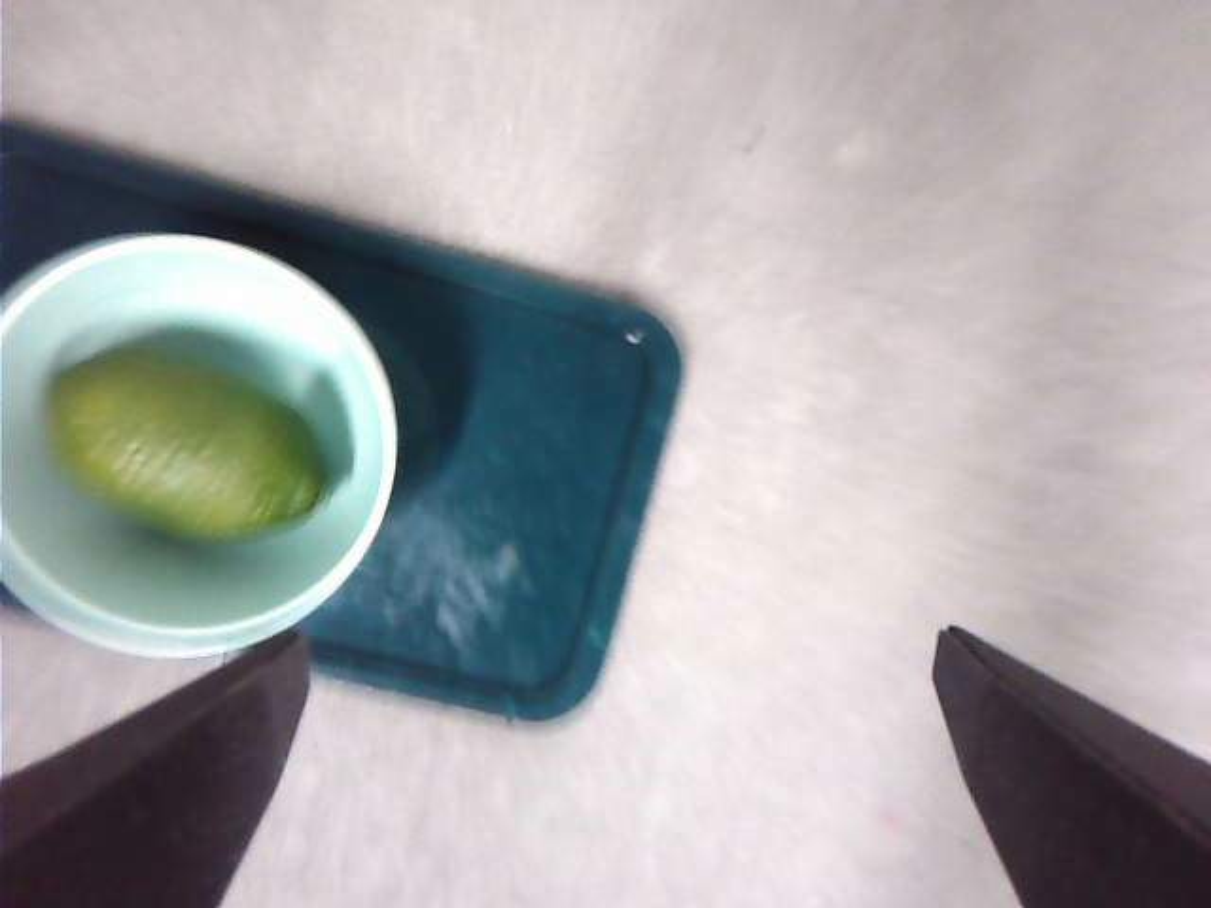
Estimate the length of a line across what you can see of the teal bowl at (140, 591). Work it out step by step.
True size ≈ 12.3 cm
Edge pixels: (198, 237), (198, 655)
Size in the image = 655 - 237 = 418 px
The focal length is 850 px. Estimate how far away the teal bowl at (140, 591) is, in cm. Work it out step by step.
Depth = focal length · true size / size in the image = 850 · 12.3 / 418 = 25.0 cm
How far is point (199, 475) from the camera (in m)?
0.257
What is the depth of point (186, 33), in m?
0.287
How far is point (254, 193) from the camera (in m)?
0.292
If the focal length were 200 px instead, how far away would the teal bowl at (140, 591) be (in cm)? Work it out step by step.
Depth = focal length · true size / size in the image = 200 · 12.3 / 418 = 5.9 cm
